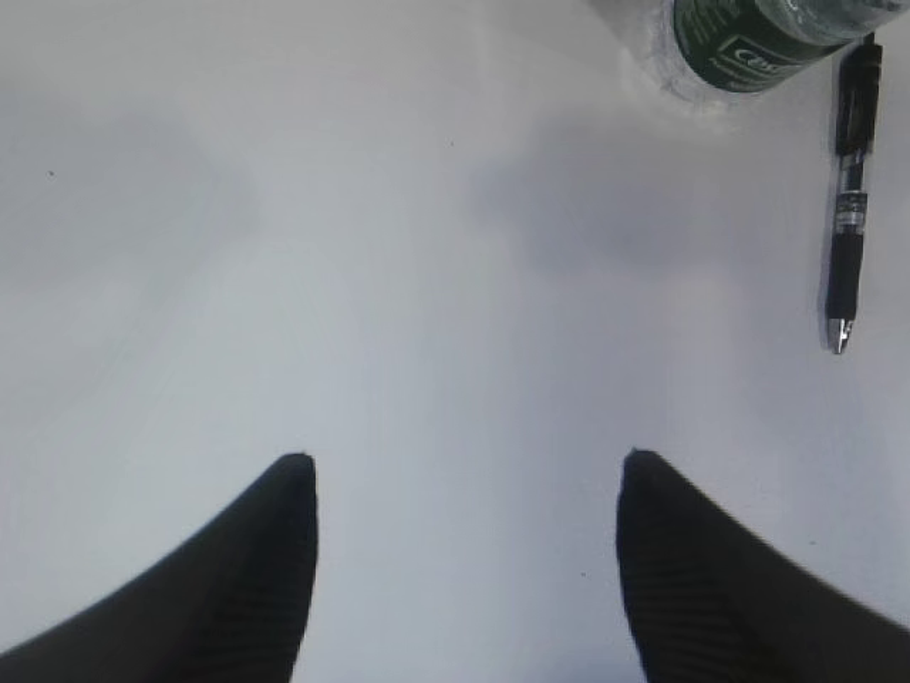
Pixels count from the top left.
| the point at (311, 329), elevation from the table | 0.000 metres |
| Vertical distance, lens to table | 0.303 metres |
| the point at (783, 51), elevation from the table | 0.069 metres |
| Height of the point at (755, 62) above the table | 0.055 metres |
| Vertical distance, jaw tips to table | 0.184 metres |
